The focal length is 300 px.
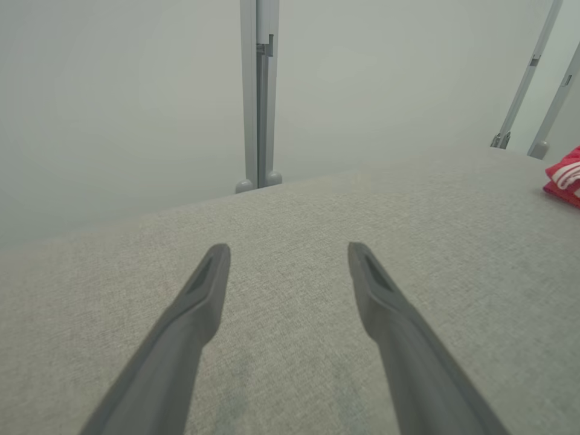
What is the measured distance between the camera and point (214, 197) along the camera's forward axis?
0.598 meters

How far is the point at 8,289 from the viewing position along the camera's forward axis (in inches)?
7.47

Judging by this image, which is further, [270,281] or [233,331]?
[270,281]

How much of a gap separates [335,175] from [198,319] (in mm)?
310

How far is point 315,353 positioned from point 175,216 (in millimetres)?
187

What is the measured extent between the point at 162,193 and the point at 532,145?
1.186m

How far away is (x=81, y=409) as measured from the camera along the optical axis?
0.125 metres

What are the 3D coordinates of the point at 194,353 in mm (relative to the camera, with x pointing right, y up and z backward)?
(-24, -34, -71)

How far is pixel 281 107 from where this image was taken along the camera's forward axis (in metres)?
0.605

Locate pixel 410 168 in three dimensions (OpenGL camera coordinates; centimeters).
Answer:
(16.7, 6.8, -40.6)

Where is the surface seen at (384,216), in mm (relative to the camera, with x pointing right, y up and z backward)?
(88, 1, -273)

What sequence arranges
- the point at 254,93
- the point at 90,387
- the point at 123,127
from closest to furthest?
the point at 90,387 → the point at 123,127 → the point at 254,93

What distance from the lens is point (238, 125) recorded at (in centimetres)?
56.5

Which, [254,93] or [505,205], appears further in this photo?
[254,93]

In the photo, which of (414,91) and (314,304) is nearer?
(314,304)

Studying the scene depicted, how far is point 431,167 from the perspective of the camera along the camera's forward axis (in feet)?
1.344

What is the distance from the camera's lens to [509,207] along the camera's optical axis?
0.306 m

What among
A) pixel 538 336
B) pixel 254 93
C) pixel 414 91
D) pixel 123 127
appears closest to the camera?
pixel 538 336

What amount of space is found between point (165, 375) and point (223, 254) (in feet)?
0.136

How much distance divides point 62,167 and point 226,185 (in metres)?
0.268

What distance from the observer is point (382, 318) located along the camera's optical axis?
75 mm

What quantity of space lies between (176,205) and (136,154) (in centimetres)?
11.3

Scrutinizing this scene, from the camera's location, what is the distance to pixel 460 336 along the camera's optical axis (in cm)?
16.2
